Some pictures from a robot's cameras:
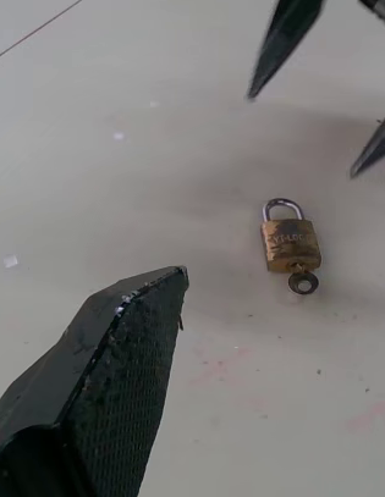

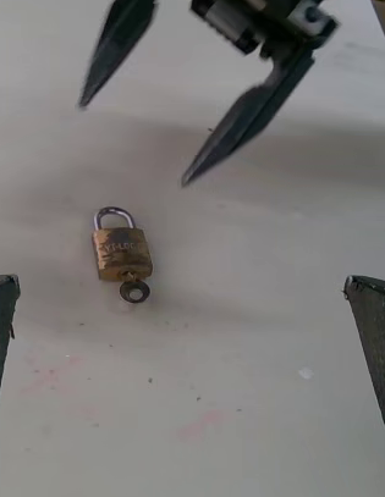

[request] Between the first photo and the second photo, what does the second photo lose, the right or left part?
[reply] left
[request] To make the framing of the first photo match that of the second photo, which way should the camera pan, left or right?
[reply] right
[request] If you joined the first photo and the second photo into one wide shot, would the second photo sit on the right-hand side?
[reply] yes
